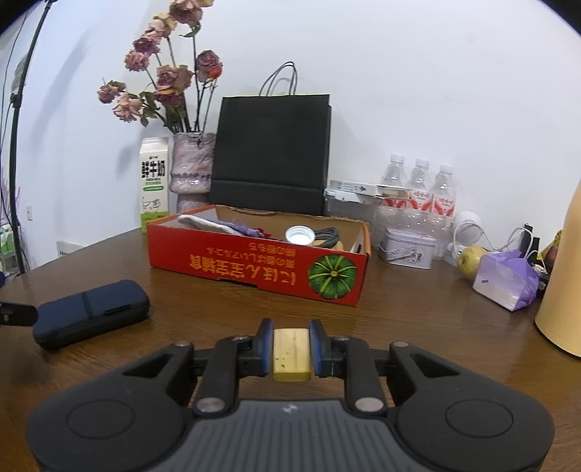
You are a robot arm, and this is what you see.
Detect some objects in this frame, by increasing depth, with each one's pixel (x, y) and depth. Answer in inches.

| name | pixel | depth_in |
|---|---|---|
| dark blue case | [63, 322] | 7.4 |
| red cardboard box | [275, 265] | 13.3 |
| purple tissue pack | [506, 278] | 13.5 |
| dried pink rose | [209, 66] | 16.8 |
| dried pink rose | [179, 78] | 17.1 |
| dried pink rose | [135, 61] | 17.1 |
| yellow pear | [468, 260] | 17.3 |
| dried pink rose | [127, 108] | 17.5 |
| dried pink rose | [171, 97] | 17.9 |
| dried pink rose | [107, 93] | 18.8 |
| black paper bag | [271, 153] | 20.9 |
| clear plastic bottle | [443, 189] | 21.1 |
| clear plastic bottle | [440, 227] | 21.7 |
| clear plastic bottle | [386, 216] | 22.0 |
| clear plastic bottle | [394, 175] | 22.3 |

